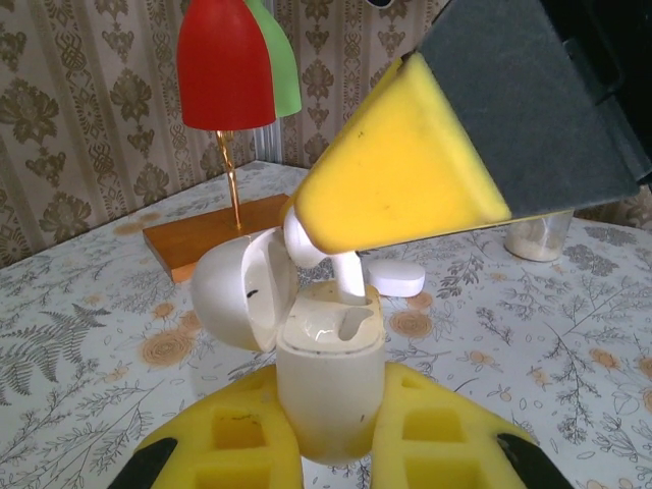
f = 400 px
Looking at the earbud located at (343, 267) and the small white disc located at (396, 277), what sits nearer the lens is the earbud.
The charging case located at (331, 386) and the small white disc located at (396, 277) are 0.341 m apart.
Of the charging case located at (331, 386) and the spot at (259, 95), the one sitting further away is the spot at (259, 95).
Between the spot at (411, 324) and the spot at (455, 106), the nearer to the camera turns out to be the spot at (455, 106).
